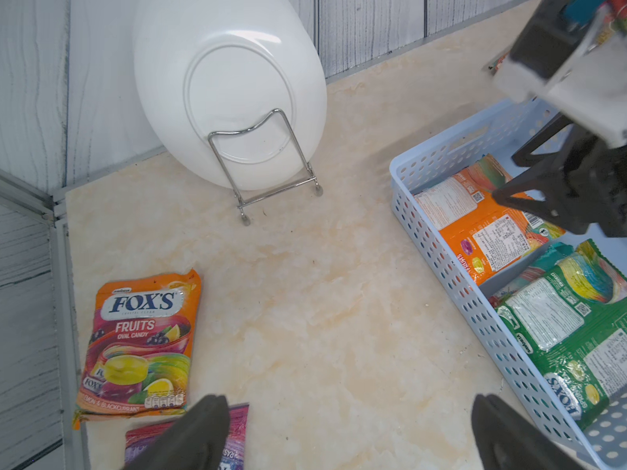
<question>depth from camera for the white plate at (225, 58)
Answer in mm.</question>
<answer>about 258 millimetres</answer>
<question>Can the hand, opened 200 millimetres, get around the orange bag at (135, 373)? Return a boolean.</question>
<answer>true</answer>
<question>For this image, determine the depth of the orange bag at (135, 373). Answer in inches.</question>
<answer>about 11.8 inches</answer>
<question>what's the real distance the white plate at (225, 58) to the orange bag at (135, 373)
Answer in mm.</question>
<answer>about 329 millimetres</answer>
